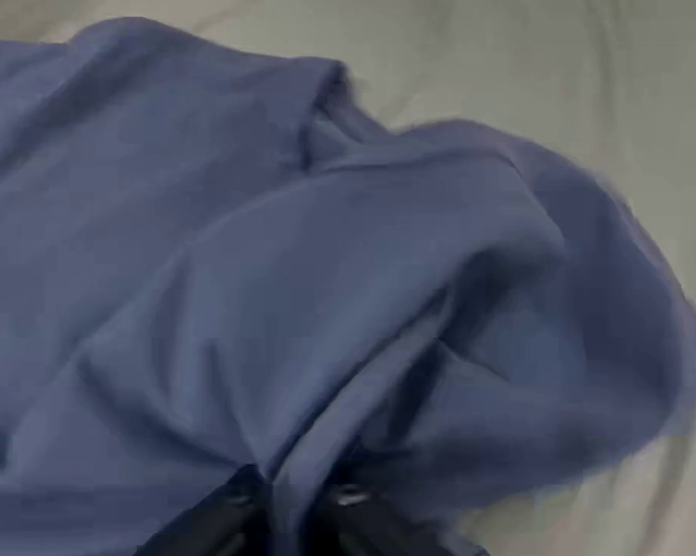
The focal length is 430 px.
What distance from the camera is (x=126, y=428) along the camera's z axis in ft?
0.391

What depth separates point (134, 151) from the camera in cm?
16.0

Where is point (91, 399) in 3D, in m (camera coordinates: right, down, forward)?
(-0.081, 0.039, 0.118)

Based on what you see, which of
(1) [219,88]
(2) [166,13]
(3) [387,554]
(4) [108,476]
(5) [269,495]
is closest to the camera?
(3) [387,554]

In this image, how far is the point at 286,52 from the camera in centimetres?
19.7

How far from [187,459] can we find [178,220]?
84 millimetres

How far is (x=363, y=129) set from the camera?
0.175 m

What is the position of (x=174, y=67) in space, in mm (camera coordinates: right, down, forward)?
(-79, -101, 179)

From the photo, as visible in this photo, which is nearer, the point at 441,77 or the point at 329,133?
the point at 329,133

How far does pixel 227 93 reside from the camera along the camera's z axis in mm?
175

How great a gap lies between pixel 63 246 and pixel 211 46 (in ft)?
0.398

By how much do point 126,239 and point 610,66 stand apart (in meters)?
0.316

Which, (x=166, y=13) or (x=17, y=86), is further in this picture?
(x=166, y=13)

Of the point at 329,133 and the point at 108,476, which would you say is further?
the point at 329,133

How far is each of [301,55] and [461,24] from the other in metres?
0.113

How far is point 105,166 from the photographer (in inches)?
6.13

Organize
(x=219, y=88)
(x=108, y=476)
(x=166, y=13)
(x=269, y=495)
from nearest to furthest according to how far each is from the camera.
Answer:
(x=269, y=495)
(x=108, y=476)
(x=219, y=88)
(x=166, y=13)

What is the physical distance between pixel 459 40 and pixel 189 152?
0.552 feet

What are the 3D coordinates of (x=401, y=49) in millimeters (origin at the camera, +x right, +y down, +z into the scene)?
(31, -121, 210)

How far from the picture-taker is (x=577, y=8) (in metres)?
0.300

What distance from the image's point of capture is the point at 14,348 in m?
0.126

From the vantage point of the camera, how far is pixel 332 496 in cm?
8.6

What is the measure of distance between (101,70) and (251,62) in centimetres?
7.1
